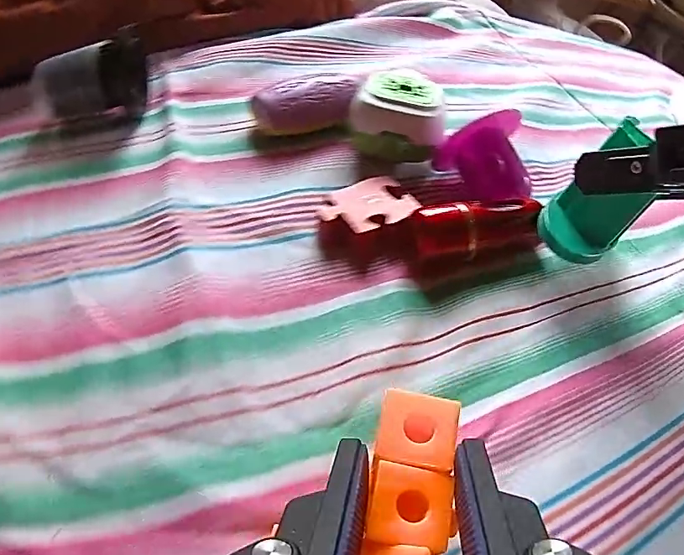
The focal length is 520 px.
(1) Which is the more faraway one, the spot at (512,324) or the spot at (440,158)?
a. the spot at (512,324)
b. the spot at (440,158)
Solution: b.
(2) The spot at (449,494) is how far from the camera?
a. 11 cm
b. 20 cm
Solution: a.
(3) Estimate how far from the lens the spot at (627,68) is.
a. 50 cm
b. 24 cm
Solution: a.
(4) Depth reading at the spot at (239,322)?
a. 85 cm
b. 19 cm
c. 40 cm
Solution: b.
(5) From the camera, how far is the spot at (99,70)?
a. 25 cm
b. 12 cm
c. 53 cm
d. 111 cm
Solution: a.
